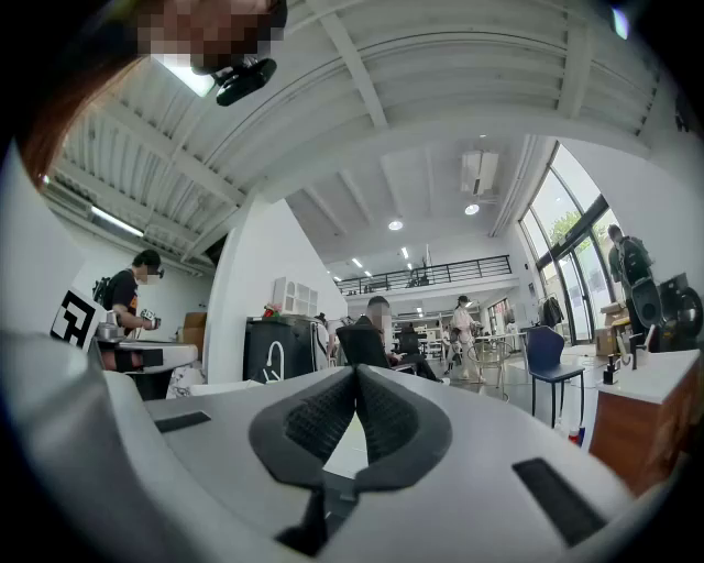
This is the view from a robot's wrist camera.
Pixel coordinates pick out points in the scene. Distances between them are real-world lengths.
**Checking: how far is point x=418, y=363 from point x=477, y=181?**
About 19.6 feet apart.

**What's the z-distance of point x=433, y=219 from the camera?**
Looks like 20.9 feet.

**Hey, which is nearer the camera, point x=287, y=279 or point x=418, y=363?**
I'd say point x=418, y=363.

**What is the distance between the camera and point x=249, y=251?**
5.2 feet or so.

